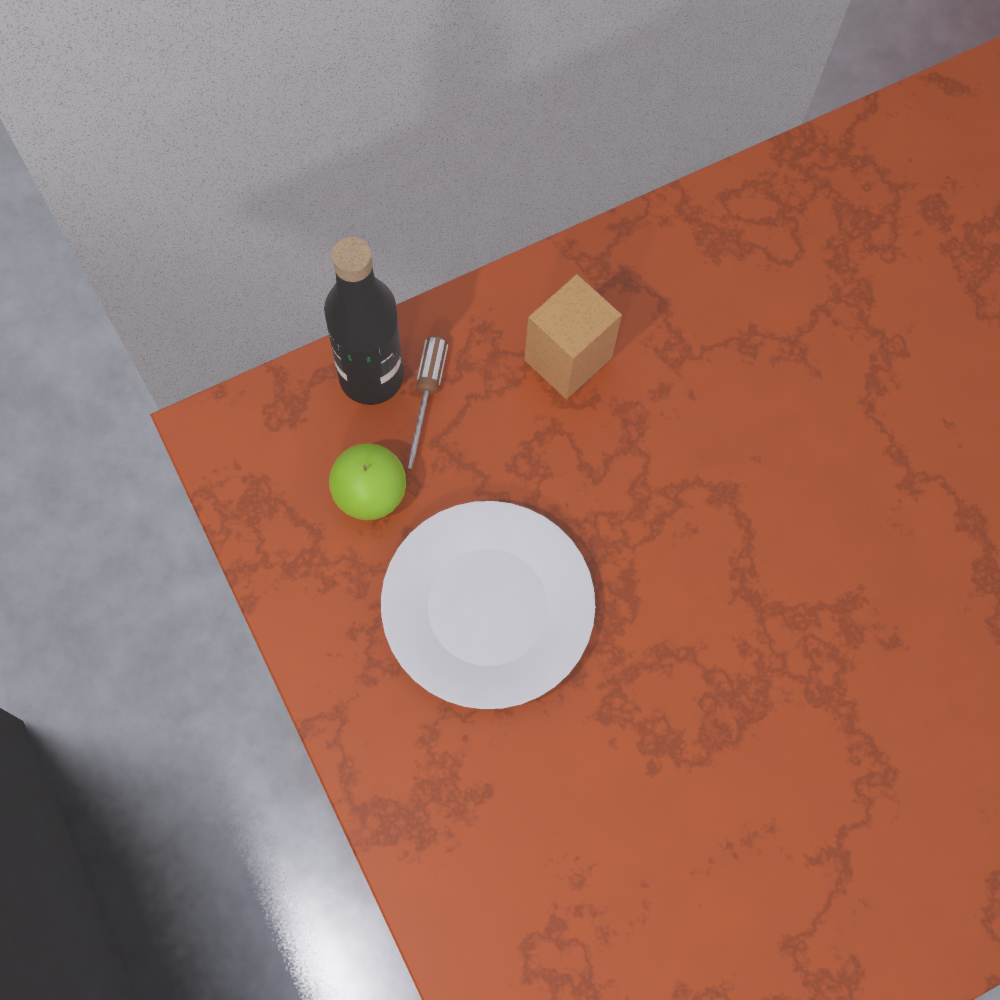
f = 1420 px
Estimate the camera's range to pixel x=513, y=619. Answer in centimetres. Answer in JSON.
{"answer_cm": 123}

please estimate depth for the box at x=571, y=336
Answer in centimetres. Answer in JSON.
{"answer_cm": 122}

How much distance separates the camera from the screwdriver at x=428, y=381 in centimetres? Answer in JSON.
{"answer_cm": 129}

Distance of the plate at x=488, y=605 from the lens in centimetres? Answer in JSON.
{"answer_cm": 124}

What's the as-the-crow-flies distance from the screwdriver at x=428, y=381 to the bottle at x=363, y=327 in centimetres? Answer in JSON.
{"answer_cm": 14}

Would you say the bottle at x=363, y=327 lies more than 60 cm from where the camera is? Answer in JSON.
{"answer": true}

